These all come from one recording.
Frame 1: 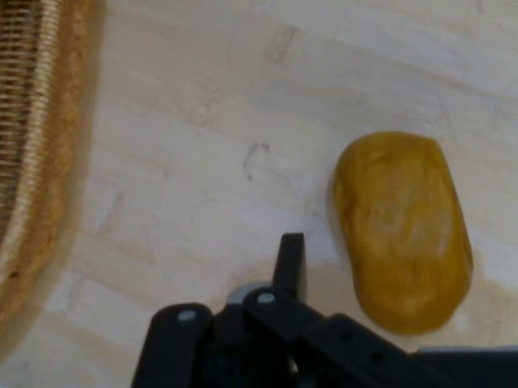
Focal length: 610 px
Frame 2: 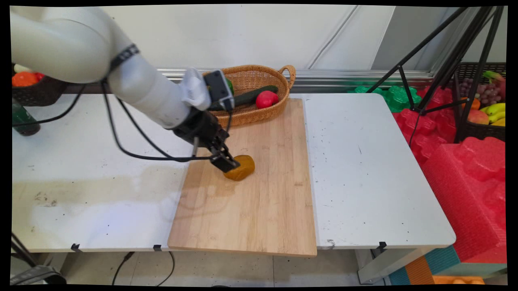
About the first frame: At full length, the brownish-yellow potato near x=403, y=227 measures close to 9.2cm.
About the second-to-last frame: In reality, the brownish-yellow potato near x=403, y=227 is 5.2cm wide.
